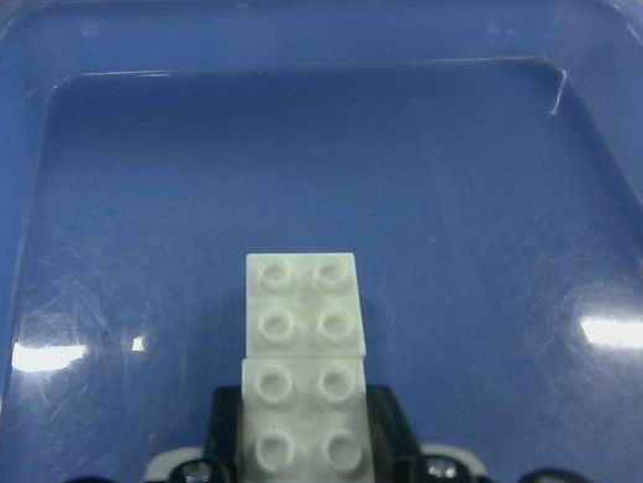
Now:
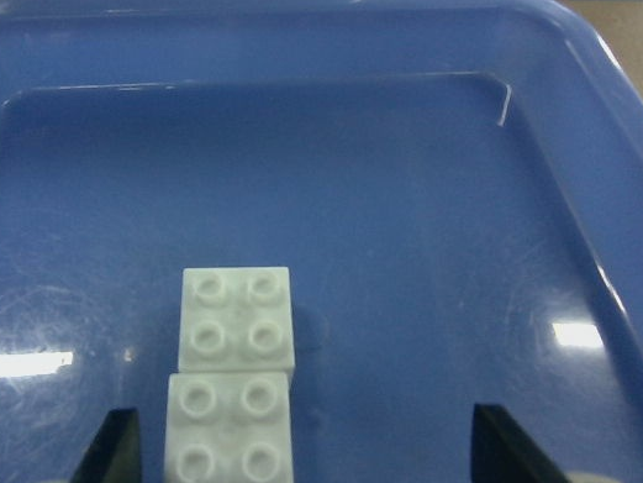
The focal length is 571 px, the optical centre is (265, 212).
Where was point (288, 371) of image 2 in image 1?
[360, 358]
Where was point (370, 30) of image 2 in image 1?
[424, 14]
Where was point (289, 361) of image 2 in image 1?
[360, 348]
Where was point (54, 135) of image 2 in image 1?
[105, 120]
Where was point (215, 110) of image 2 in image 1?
[266, 96]
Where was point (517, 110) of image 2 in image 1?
[575, 97]
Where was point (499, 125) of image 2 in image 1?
[551, 113]
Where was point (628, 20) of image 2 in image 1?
out of view
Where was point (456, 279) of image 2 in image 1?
[522, 267]
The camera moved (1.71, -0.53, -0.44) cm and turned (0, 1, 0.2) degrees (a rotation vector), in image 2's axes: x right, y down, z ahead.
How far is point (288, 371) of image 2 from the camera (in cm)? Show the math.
Same point in image 1: (360, 358)
Lens distortion: small
Corrected for the turn = (360, 358) rotated by (0, -1, -0.2) degrees = (350, 357)
Shift in x = 350 − 288 = 62 px
Pixels from centre = 350 − 265 = 85 px
Depth = (focal length × move right − pixels from centre × move ahead) / shift = (571 × 1.71 − 85 × (-0.44)) / 62 = (976.41 − (-37.4)) / 62 = 1013.81 / 62 = 16.4 cm
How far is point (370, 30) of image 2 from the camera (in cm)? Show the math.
Same point in image 1: (424, 14)
Lens distortion: small
Corrected for the turn = (424, 14) rotated by (0, -1, -0.2) degrees = (413, 14)
Shift in x = 413 − 370 = 43 px
Pixels from centre = 413 − 265 = 148 px
Depth = (focal length × move right − pixels from centre × move ahead) / shift = (571 × 1.71 − 148 × (-0.44)) / 43 = (976.41 − (-65.12)) / 43 = 1041.53 / 43 = 24.2 cm
